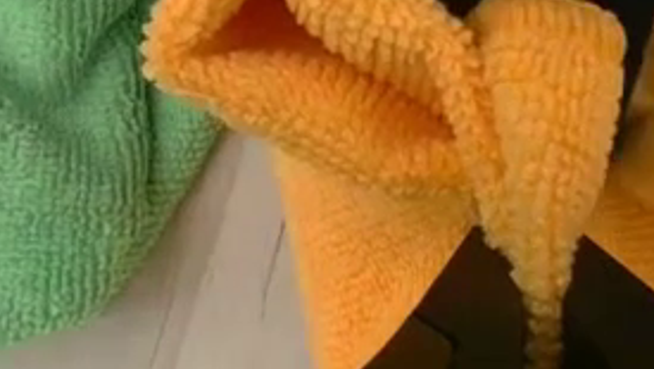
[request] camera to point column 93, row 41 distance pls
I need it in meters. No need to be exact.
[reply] 0.16 m
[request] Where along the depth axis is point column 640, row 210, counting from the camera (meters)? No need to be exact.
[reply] 0.12 m
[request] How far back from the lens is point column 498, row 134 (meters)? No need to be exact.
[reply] 0.09 m
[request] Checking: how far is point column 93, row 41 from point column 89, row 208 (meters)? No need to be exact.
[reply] 0.03 m
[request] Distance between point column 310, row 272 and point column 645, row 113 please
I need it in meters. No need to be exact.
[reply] 0.06 m
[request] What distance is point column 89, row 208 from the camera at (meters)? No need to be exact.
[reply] 0.16 m
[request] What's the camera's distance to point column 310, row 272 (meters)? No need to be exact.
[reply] 0.13 m
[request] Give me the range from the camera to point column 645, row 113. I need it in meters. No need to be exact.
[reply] 0.12 m
